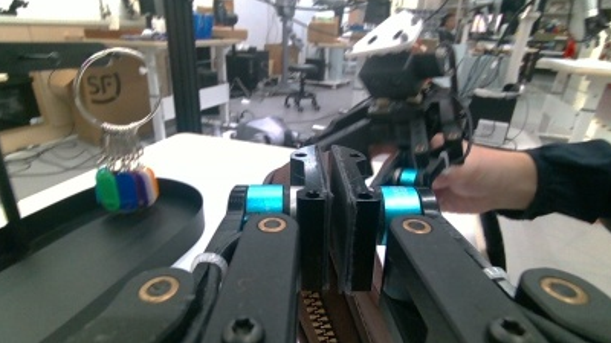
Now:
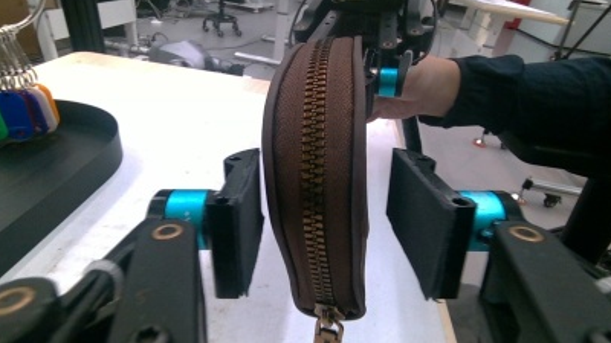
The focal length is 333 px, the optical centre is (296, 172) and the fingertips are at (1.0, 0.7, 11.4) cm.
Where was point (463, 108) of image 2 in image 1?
[547, 201]
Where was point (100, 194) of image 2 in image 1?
[182, 261]
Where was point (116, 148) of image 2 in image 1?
[200, 220]
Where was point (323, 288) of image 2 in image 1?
out of view
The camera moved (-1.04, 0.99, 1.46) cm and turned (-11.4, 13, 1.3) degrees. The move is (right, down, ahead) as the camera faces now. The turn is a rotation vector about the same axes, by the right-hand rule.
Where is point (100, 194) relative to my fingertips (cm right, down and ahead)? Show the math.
Same point in image 1: (182, 261)
Lens distortion: small
Without the rotation = (182, 261) rotated by (11.4, -13, -1.3) degrees = (96, 202)
Disparity in y = 202 − 194 = 8 px, too small to triangulate
Depth ≈ 28.0 cm
Right of the camera ≈ -16.7 cm
Down from the camera ≈ 1.9 cm
From the fingertips = (right, down, depth) − fingertips = (-16.7, 1.9, 28.0) − (1.0, 0.7, 11.4) = (-17.7, 1.2, 16.6) cm
Between the fingers? no
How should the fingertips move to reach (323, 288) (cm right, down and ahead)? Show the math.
Same point in image 1: out of view, so can't triangulate
Depth ≈ 10.1 cm
Right of the camera = (x − centre x) × depth / focal length = (323 − 296) × 10.1 / 333 = 0.8 cm
Down from the camera = (y − centre y) × depth / focal length = (288 − 172) × 10.1 / 333 = 3.5 cm
From the fingertips = (right, down, depth) − fingertips = (0.8, 3.5, 10.1) − (1.0, 0.7, 11.4) = (-0.2, 2.8, -1.3) cm
Between the fingers? no
